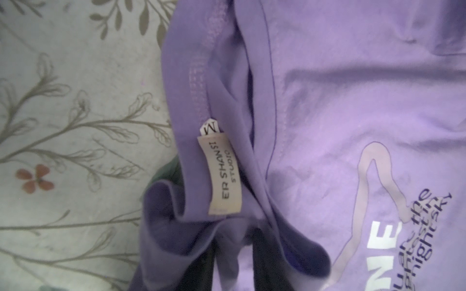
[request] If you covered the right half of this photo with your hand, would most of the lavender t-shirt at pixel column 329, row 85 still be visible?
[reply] no
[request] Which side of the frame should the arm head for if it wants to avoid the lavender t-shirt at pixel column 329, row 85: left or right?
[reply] left
